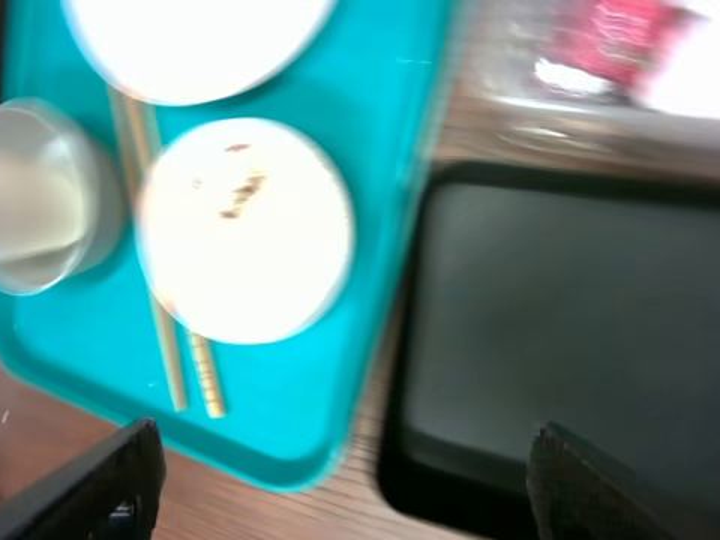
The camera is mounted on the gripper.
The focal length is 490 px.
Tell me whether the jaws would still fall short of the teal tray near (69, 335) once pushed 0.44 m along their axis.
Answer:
No
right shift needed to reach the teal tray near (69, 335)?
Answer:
No
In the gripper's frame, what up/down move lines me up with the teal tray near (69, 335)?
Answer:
Down 0.128 m
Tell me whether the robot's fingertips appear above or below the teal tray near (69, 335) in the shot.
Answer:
Below
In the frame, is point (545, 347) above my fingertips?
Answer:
Yes
